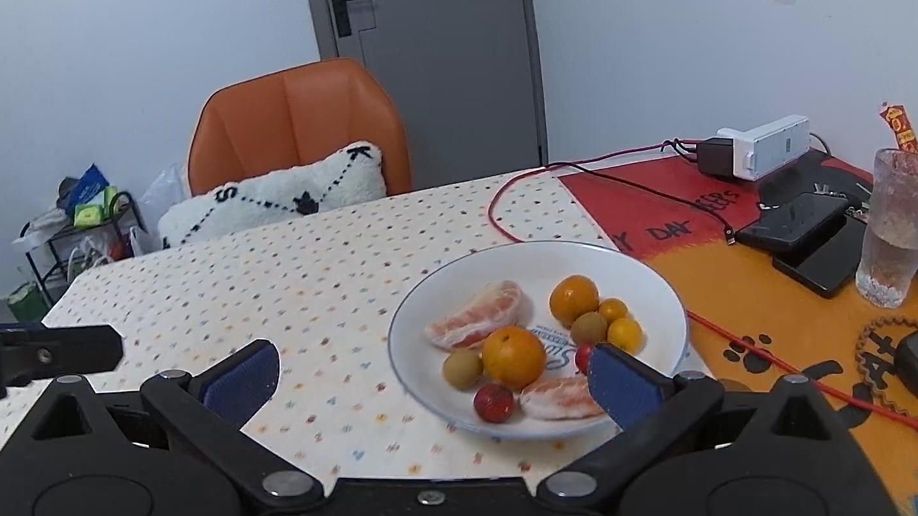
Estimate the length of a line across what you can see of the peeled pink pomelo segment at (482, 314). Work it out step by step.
True span ~ 7.8 cm
Opposite edges: (432, 343), (521, 293)
Span in pixels = sqrt((521 - 432)**2 + (343 - 293)**2) = 102 px
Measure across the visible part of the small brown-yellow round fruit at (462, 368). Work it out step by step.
True span ~ 2.7 cm
Opposite edges: (448, 383), (477, 353)
Span in pixels = sqrt((477 - 448)**2 + (383 - 353)**2) = 42 px
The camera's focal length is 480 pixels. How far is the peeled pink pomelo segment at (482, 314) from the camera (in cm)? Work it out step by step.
Distance from the camera = focal length * true span / span in pixels = 480 * 7.8 / 102 = 36.7 cm
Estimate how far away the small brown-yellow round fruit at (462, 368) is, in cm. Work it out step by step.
Distance from the camera = focal length * true span / span in pixels = 480 * 2.7 / 42 = 30.9 cm
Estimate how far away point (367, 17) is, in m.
1.754
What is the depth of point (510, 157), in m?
2.102
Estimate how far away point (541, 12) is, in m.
1.736
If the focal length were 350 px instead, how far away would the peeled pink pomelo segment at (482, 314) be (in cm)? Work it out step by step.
Distance from the camera = focal length * true span / span in pixels = 350 * 7.8 / 102 = 26.8 cm
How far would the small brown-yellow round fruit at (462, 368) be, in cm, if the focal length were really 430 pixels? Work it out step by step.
Distance from the camera = focal length * true span / span in pixels = 430 * 2.7 / 42 = 27.6 cm
